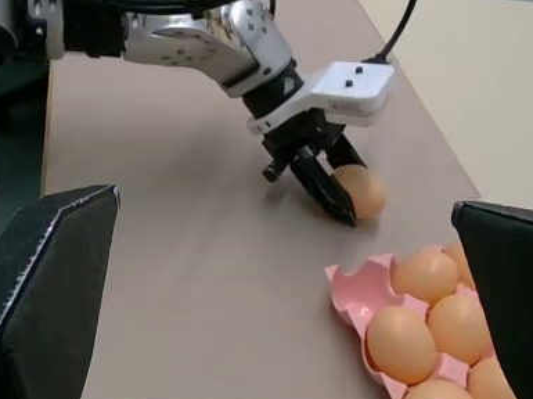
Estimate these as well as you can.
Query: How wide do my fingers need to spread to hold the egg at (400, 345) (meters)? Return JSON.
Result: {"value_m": 0.044}
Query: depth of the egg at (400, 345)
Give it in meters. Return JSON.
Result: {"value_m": 0.324}
